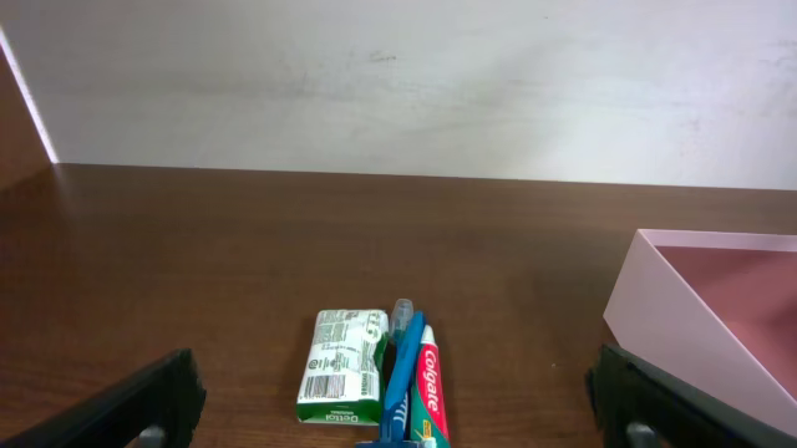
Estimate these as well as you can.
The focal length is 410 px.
(1) Teleop check: in the wrist view, should I jog up or down to line up with the toothpaste tube at (427, 416), and how far (mm)? Reply in plain English.
Solution: Shift 144 millimetres down to line up.
(2) Relative to the hand, does the toothpaste tube at (427, 416) fall on the left or right? Reply in plain English.
Solution: The answer is right.
(3) Quick one: depth of the toothpaste tube at (427, 416) (mm)? Reply in plain English.
Solution: The toothpaste tube at (427, 416) sits about 250 millimetres away.
